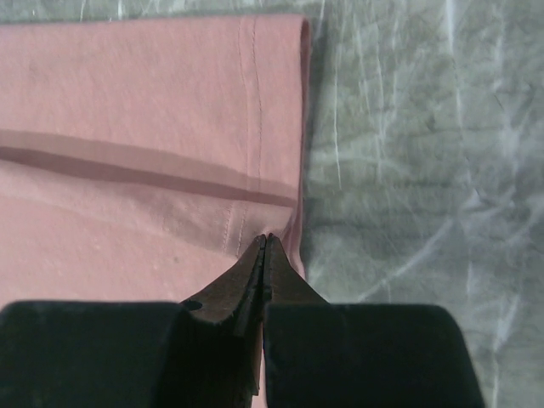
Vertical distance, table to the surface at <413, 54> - 0.0 inches
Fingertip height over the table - 0.9 inches
